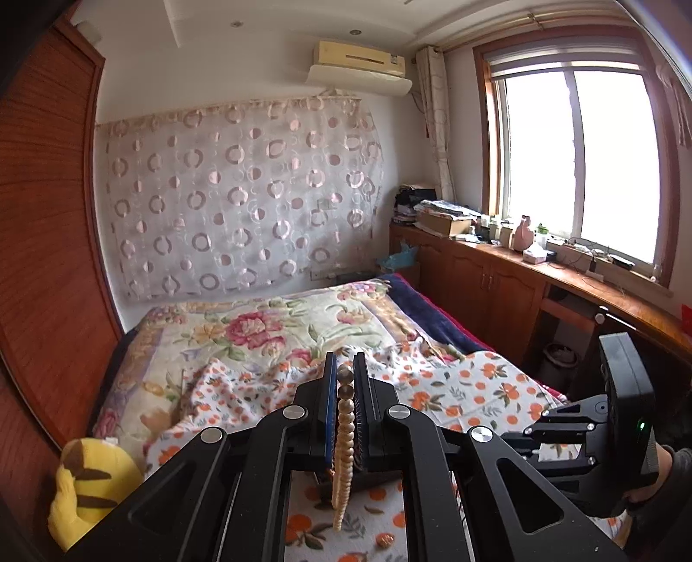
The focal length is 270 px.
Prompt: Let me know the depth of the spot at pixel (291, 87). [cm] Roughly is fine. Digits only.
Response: 160

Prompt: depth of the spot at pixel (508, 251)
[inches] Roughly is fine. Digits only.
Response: 56

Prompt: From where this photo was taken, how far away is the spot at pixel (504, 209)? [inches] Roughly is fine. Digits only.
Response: 70

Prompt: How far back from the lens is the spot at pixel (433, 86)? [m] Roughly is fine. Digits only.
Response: 1.63

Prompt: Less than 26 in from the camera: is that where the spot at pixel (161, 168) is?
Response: no

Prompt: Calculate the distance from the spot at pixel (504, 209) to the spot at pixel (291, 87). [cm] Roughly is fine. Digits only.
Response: 194

